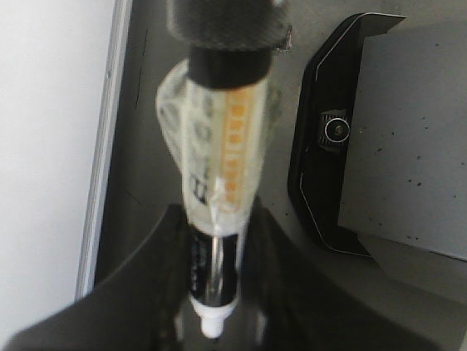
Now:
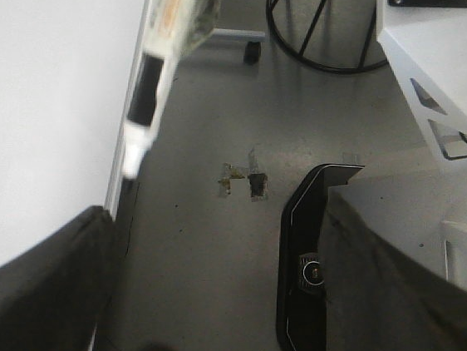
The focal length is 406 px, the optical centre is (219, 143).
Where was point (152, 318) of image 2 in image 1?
[164, 167]
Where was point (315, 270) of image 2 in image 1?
[338, 127]
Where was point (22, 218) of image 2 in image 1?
[3, 27]
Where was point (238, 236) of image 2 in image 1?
hidden
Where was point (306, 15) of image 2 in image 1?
out of view
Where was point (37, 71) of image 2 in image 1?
out of view
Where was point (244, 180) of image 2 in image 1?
hidden
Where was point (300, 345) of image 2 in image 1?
[312, 198]
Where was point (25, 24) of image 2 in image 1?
out of view
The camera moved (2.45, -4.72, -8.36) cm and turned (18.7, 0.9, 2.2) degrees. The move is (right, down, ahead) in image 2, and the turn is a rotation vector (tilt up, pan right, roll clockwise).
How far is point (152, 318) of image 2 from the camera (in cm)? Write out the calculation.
Match in image 1: (164, 167)
Lens distortion: small
Without the rotation = (164, 167) rotated by (-18.7, -0.9, -2.2) degrees = (157, 310)
Parallax in y = 310 - 318 = -8 px, too small to triangulate
Estimated depth ≈ 103.4 cm
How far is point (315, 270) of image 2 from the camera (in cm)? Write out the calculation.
Match in image 1: (338, 127)
Lens distortion: small
Without the rotation = (338, 127) rotated by (-18.7, -0.9, -2.2) degrees = (338, 258)
Parallax in x = 338 - 315 = 23 px
Pixels from centre = 338 - 219 = 119 px
Depth = (focal length · move right - pixels from centre · move ahead) / parallax = (406 · 2.45 - 119 · (-8.36)) / 23 = (994.7 - (-994.84)) / 23 = 1989.54 / 23 = 86.5 cm
